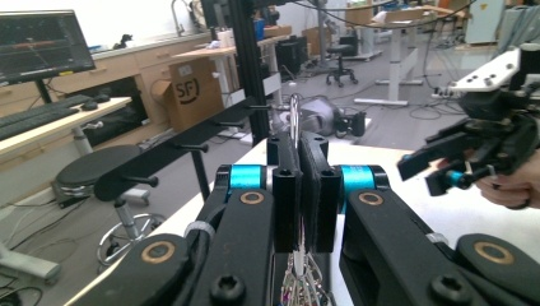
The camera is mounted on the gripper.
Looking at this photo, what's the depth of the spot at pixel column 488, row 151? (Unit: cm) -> 27.4 centimetres or so.
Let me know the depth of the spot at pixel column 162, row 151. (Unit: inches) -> 10.7 inches.
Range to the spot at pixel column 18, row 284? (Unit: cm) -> It's 123.7 centimetres away.
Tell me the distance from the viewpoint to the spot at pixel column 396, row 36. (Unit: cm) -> Depth: 235.8 centimetres.
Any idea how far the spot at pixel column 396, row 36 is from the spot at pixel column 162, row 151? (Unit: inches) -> Straight line: 102.4 inches.
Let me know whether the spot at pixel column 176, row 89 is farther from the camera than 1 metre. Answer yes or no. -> Yes.
